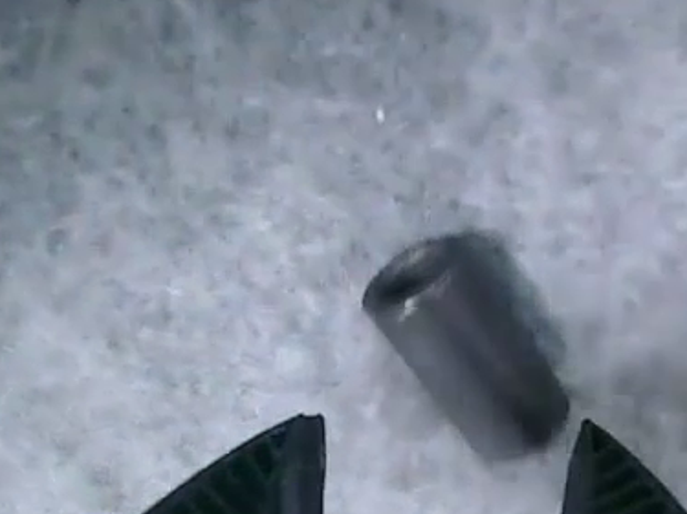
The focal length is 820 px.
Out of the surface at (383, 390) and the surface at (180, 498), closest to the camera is the surface at (180, 498).
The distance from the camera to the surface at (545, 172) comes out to 0.12 metres.
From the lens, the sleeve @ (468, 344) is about 0.12 metres away.
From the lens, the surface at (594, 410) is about 0.14 metres away.
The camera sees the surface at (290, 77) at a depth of 0.12 metres.
